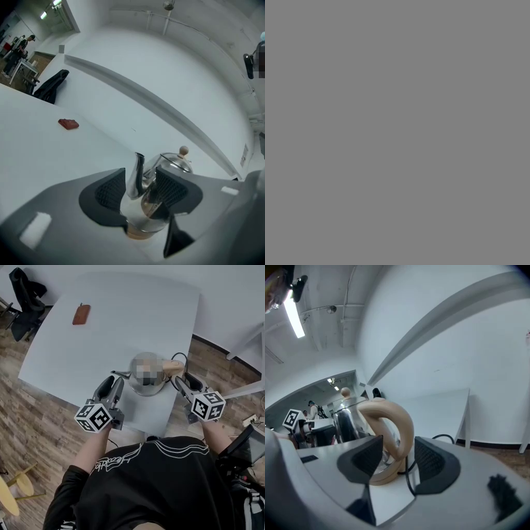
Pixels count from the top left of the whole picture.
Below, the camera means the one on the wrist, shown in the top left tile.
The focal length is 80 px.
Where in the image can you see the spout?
[135, 173]

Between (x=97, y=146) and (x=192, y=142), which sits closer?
(x=97, y=146)

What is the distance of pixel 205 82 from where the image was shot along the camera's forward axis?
822 mm

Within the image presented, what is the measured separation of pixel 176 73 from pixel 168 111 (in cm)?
60.1

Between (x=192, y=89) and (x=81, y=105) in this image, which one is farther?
(x=81, y=105)

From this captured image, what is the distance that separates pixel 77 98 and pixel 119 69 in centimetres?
78.7

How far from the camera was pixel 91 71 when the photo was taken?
1.09 metres

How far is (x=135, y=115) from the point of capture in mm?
1013

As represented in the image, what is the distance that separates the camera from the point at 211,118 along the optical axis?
0.80 metres

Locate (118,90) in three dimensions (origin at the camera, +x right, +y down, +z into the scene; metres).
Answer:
(-0.208, -0.598, 1.040)

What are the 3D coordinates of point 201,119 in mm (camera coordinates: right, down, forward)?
(936, -176, 814)

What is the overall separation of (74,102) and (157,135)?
54.42 inches

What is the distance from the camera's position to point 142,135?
100.0cm

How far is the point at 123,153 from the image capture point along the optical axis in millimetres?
685

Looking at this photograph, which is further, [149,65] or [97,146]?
[149,65]

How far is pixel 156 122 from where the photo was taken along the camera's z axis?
0.99 metres

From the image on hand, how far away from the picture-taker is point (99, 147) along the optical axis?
19.81 inches

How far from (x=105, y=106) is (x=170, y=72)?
1.05 meters
